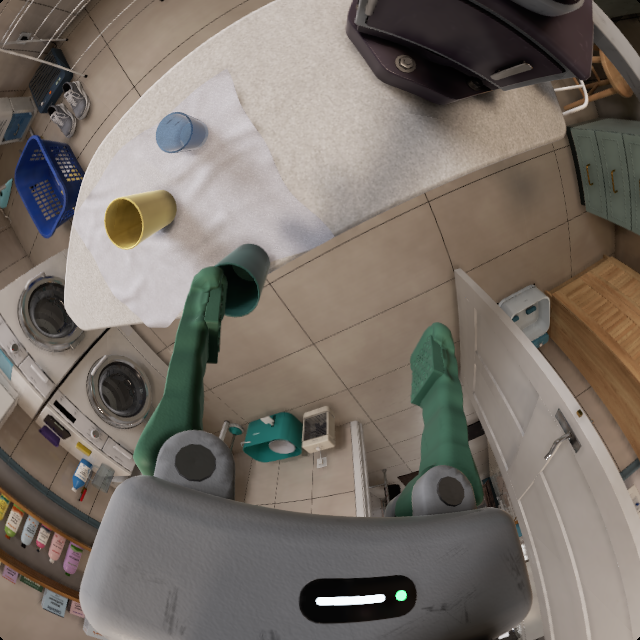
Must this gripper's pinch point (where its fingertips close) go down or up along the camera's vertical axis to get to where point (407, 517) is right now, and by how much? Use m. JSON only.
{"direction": "down", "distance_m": 0.040}

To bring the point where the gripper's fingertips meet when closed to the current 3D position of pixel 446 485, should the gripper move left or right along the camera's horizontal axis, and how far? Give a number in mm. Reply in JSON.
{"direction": "right", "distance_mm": 30}

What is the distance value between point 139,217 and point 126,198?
95 mm

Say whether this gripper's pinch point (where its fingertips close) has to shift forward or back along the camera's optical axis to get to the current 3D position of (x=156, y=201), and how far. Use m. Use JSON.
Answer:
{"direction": "forward", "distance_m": 0.164}

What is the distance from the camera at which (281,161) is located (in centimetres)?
32.6

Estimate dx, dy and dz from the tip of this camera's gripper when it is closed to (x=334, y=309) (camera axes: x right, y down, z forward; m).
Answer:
(0.075, -0.056, 1.333)

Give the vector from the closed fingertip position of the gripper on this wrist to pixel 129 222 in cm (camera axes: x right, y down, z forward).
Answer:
(-28.5, -14.4, 18.0)

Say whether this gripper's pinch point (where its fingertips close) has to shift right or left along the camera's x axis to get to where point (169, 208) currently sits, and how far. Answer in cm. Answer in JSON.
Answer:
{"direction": "left", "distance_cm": 22.4}

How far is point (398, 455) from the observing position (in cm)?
233.2

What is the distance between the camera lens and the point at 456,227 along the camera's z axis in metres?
1.196

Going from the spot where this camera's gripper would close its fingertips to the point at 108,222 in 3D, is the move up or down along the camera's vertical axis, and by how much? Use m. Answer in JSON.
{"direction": "up", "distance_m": 0.131}

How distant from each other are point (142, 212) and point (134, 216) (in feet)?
0.291

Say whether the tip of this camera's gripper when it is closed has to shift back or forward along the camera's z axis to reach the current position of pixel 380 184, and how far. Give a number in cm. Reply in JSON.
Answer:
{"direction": "forward", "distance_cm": 20.5}

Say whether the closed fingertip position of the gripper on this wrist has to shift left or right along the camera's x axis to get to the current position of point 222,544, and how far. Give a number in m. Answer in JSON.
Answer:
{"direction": "left", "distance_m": 0.018}

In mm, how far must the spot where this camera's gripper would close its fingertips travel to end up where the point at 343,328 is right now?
1406

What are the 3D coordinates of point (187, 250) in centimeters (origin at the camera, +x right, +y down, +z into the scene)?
(-21.4, -11.2, 39.3)

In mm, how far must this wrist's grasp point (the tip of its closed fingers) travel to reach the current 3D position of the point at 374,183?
288

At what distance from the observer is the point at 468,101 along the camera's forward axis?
0.258 meters

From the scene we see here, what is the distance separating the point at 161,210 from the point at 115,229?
7.3 centimetres

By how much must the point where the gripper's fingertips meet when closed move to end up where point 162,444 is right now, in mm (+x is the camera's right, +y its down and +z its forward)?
(-41, 31, -83)
